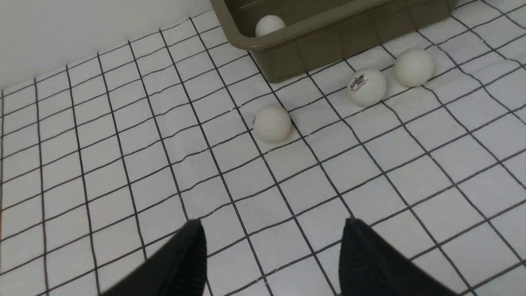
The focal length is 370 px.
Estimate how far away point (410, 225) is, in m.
0.33
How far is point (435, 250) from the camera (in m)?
0.31
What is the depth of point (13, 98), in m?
0.51
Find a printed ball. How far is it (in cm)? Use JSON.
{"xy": [367, 86], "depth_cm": 37.9}
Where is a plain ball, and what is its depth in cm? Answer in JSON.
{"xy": [271, 123], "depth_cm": 37.6}
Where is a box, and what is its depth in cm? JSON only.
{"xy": [328, 45], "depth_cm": 41.4}
